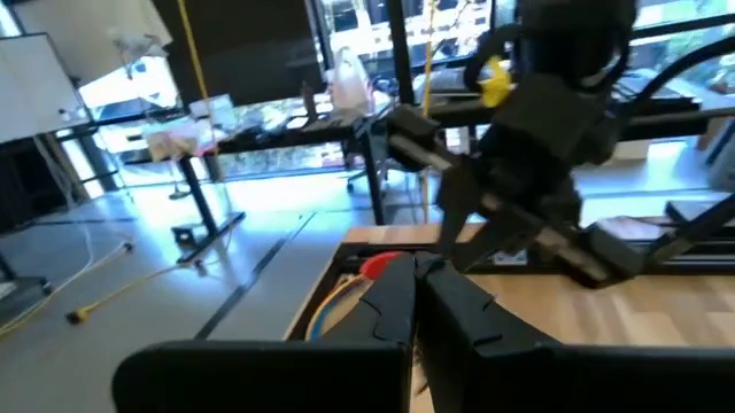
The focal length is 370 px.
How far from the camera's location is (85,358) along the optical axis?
184.7 centimetres

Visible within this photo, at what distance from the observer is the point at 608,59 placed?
22.6 cm

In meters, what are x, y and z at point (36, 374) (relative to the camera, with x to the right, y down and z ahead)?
(-1.638, 0.805, 1.802)

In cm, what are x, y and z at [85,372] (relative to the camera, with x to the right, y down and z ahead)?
(-136.1, 77.4, 175.3)

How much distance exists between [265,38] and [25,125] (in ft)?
7.462

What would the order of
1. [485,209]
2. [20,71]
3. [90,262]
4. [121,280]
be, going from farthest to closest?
[20,71]
[90,262]
[121,280]
[485,209]

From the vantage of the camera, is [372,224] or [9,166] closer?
[372,224]

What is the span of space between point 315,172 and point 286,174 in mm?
307

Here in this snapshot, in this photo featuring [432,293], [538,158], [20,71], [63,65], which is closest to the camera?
[432,293]

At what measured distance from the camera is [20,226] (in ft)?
11.554

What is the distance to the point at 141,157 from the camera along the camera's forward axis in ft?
7.308

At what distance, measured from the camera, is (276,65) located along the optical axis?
10.429ft

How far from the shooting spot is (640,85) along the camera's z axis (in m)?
0.927

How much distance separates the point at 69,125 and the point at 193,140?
7.932 ft

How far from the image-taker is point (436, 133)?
0.845 ft

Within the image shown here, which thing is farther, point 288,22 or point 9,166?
point 9,166

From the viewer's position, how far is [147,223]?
11.076ft

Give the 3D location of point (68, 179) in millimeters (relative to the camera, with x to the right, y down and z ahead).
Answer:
(-3073, -312, 3731)

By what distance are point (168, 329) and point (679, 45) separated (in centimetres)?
377.3

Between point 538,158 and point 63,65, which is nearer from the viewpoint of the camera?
point 538,158

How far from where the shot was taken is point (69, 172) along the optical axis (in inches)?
146.90

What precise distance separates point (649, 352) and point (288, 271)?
7.752 ft

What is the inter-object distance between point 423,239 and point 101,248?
129.56 inches
